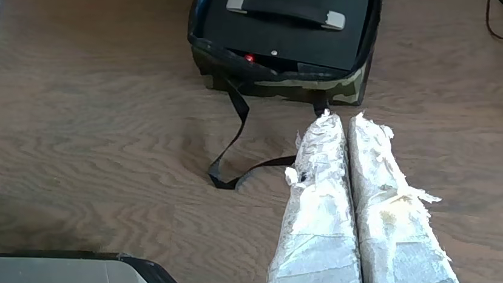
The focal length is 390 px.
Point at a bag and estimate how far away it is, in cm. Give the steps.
Position in the image: (278, 37)
Opposite edges: (194, 61), (371, 61)
Size in pixels = 371 - 194 = 177 px
True size ≈ 28.9 cm
Distance from the camera = focal length × true size / size in pixels = 390 × 28.9 / 177 = 63.7 cm
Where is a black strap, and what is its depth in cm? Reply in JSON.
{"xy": [229, 185], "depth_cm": 70.1}
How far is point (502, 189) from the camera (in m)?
0.696
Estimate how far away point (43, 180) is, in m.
0.721
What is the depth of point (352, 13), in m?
0.641
